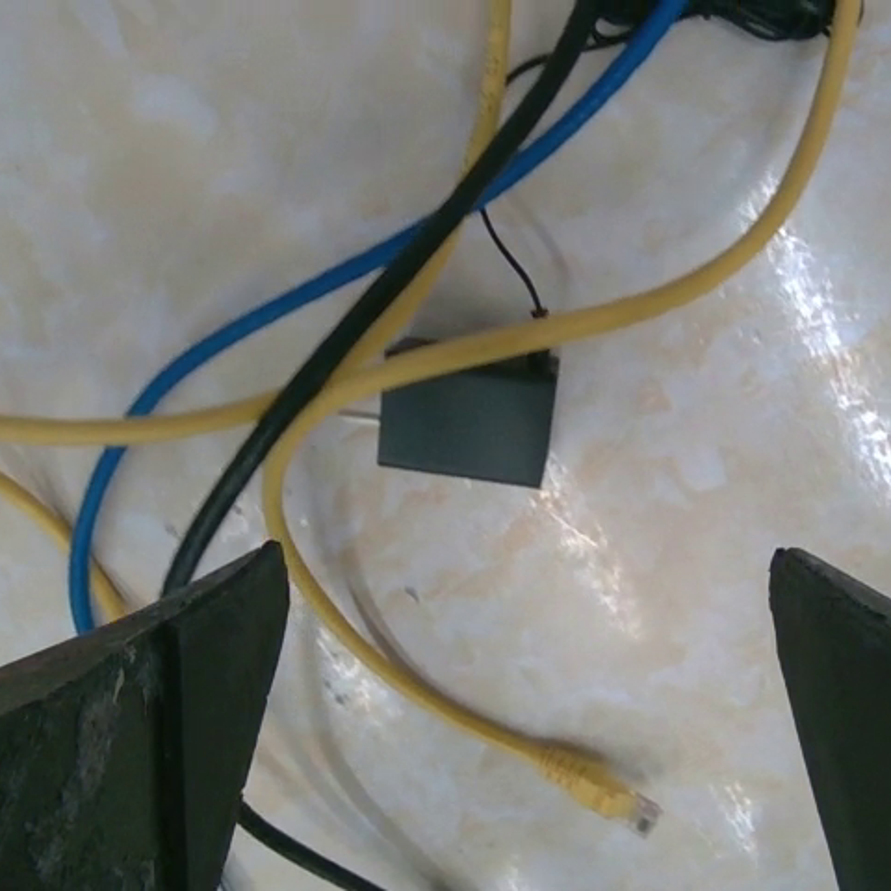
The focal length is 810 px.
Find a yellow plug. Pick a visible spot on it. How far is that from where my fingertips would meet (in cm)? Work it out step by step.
Where the fingertips would meet: pixel (526, 562), depth ≈ 14.9 cm
Yellow plug: pixel (578, 771), depth ≈ 27.8 cm
Forward = object depth − fingertip depth = 27.8 − 14.9 = 12.9 cm
Right of the fingertips ≈ 1.4 cm
Down from the fingertips ≈ 9.1 cm
Straight-line distance = √(forward² + right² + down²) = √(12.9² + 1.4² + 9.1²) = 15.8 cm
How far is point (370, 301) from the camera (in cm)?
23.9
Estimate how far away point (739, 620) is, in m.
0.267
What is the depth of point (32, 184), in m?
0.238
